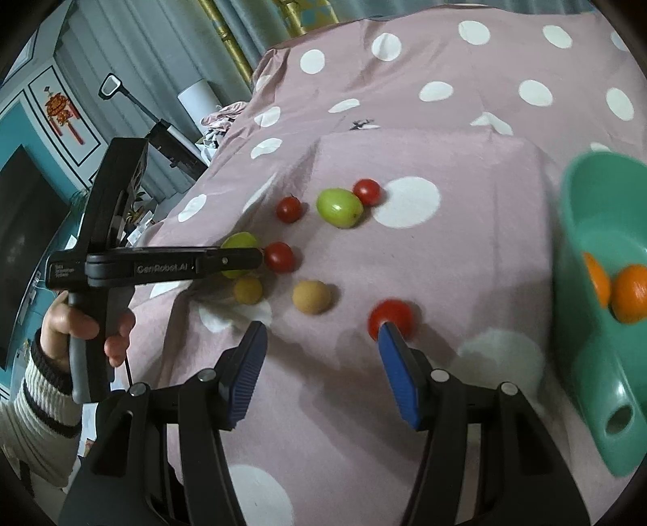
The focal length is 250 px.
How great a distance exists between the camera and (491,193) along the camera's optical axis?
6.82 inches

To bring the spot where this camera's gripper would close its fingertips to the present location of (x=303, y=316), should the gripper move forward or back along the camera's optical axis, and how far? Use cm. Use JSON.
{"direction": "forward", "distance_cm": 6.2}

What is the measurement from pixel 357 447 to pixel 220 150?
2.189 ft

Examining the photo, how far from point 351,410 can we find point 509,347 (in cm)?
9.2

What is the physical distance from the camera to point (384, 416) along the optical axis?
11.2 cm

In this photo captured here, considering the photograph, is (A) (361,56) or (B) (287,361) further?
(A) (361,56)

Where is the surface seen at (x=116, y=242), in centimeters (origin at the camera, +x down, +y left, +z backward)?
(-1.4, 13.6, -11.9)

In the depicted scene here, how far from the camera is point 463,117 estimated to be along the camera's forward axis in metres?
0.27

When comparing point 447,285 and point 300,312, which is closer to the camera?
point 447,285

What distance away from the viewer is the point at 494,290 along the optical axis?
0.12 meters

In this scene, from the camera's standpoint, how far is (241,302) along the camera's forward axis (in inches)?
8.33

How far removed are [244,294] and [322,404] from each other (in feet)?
0.39

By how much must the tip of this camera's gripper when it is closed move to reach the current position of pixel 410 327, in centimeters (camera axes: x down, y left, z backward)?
(0.0, -4.9, -0.7)

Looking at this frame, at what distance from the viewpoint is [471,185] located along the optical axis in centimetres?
19.4

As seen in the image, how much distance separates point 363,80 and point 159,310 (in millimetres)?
580

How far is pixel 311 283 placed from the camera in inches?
7.22

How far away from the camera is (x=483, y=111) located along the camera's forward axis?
10.62 inches

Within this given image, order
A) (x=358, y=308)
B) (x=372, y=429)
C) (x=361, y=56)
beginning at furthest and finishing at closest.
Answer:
(x=361, y=56)
(x=358, y=308)
(x=372, y=429)

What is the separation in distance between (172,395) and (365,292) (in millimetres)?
145

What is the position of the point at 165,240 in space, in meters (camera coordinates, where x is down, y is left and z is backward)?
(-0.043, 0.286, -0.379)

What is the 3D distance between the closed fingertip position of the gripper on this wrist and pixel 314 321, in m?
0.06

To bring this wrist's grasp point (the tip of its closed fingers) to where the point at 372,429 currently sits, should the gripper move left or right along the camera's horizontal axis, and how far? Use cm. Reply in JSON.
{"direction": "right", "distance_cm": 2.4}

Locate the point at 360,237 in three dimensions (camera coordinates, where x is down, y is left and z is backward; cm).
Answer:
(-2.4, -3.1, -22.0)

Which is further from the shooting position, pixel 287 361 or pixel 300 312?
pixel 300 312

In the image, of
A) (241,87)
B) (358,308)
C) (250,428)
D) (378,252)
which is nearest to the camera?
(250,428)

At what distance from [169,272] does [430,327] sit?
0.16 metres

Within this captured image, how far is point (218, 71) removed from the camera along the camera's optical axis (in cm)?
87.6
